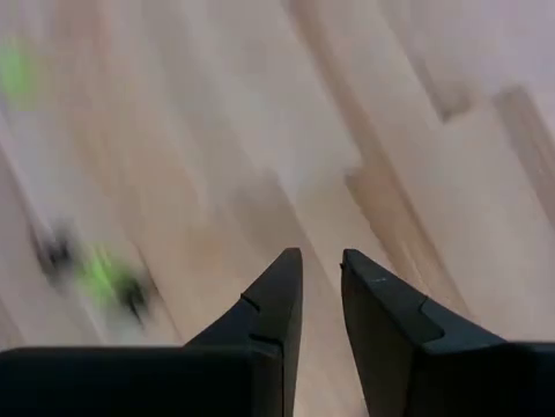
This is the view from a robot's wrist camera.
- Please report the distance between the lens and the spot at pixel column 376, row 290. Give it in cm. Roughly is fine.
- around 8 centimetres
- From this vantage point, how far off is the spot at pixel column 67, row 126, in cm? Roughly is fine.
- around 21 centimetres
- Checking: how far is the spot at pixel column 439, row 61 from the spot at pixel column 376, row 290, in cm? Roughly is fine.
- around 15 centimetres
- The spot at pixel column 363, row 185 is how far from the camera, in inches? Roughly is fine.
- around 8 inches
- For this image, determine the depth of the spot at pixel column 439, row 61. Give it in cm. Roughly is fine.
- around 18 centimetres
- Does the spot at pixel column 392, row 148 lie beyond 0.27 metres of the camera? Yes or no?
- no
